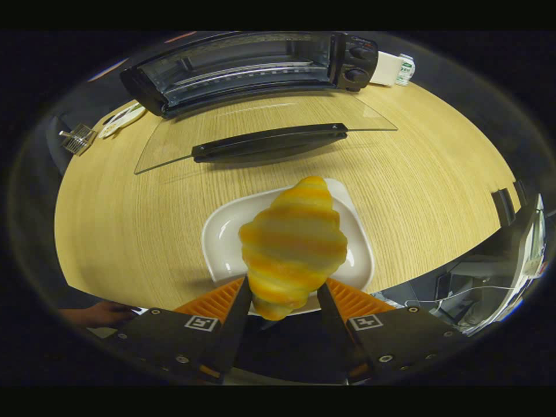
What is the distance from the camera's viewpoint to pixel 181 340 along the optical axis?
5.1 cm

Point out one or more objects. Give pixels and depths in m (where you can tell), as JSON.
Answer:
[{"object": "small bottle", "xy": [405, 68]}, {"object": "white rectangular plate", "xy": [223, 232], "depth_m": 0.175}, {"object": "black toaster oven", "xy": [251, 66]}, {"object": "wooden table", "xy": [130, 232], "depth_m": 0.187}]

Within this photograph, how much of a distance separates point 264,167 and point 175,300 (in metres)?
0.194

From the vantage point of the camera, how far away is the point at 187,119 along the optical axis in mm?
237

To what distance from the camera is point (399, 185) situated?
181 mm

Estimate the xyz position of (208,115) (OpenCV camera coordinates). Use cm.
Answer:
(-10.2, -15.6, 23.3)

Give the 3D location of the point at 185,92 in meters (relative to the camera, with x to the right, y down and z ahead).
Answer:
(-0.146, -0.209, 0.215)

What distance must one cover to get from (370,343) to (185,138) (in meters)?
0.296

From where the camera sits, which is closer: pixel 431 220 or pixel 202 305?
pixel 202 305

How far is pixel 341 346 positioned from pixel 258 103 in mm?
302

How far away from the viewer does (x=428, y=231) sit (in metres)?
0.163

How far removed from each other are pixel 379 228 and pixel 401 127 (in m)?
0.178

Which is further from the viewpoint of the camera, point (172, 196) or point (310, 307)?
point (172, 196)

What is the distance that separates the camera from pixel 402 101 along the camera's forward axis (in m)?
0.222

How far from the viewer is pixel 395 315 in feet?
0.207

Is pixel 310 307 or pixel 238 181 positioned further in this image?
pixel 238 181

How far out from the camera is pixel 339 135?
16.0 centimetres

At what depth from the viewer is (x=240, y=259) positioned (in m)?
0.169
